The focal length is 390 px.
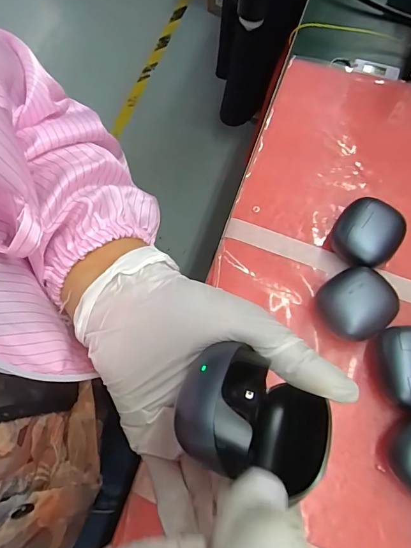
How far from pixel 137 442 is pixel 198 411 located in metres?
0.060

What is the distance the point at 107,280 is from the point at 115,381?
0.162 feet

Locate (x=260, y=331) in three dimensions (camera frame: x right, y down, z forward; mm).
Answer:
(25, 26, 174)

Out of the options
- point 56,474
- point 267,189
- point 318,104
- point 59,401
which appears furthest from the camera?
point 318,104

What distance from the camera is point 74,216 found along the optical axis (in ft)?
0.702

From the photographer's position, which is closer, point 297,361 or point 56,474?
point 297,361

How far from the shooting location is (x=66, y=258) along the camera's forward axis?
0.206m

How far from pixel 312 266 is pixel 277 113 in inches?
6.89

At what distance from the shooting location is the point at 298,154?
363 millimetres

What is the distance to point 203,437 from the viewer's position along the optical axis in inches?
5.71

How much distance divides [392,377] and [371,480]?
71mm

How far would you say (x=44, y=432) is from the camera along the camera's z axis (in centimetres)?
19.7

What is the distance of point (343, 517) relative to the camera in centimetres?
25.0

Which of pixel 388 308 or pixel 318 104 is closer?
pixel 388 308

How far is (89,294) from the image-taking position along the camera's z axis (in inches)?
7.62

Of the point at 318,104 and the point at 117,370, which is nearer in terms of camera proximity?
the point at 117,370

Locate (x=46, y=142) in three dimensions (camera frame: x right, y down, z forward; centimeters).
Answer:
(-9.9, -8.2, 24.1)

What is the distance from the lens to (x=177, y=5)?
1720mm

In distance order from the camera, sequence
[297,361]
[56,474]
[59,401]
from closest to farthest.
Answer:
[297,361]
[59,401]
[56,474]

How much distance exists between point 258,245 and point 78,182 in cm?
16.0

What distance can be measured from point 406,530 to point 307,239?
0.215m

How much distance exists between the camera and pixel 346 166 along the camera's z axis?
0.359 m

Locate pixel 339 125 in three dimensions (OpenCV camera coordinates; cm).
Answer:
(13.1, -14.5, 37.8)
